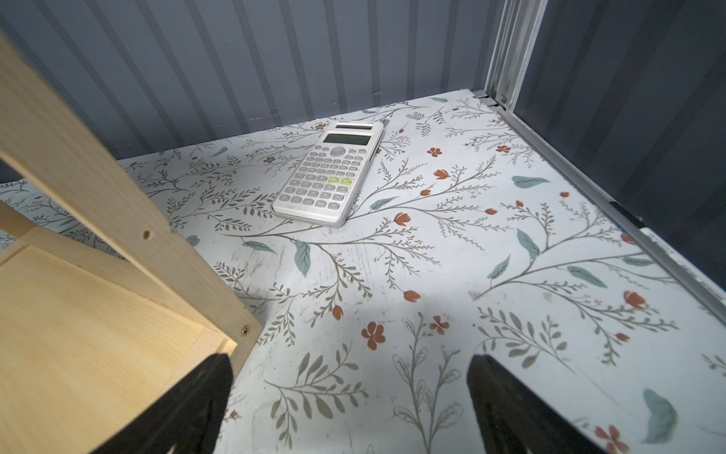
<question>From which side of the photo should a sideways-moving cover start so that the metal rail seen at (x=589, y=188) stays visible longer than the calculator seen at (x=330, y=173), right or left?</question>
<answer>left</answer>
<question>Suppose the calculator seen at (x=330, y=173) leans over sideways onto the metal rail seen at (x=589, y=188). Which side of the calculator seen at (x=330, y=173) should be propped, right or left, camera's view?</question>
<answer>right</answer>
